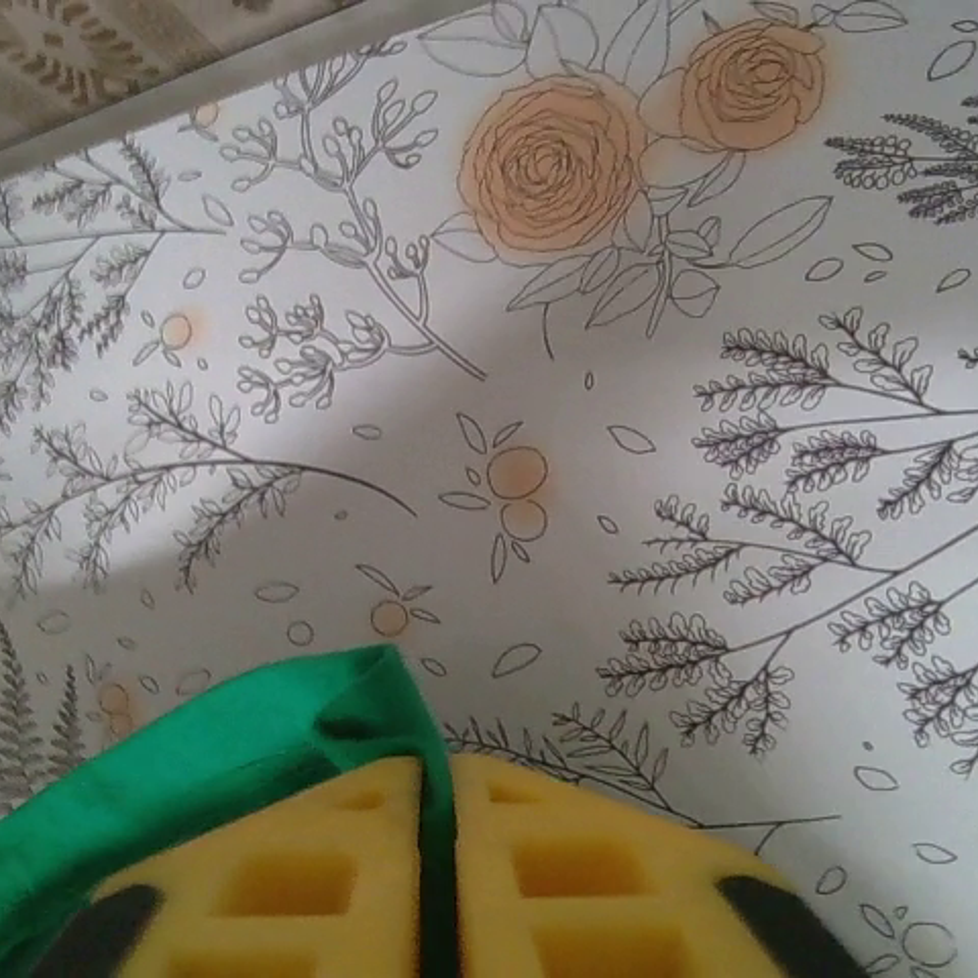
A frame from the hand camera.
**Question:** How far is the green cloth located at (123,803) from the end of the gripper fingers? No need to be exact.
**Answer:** 7 cm

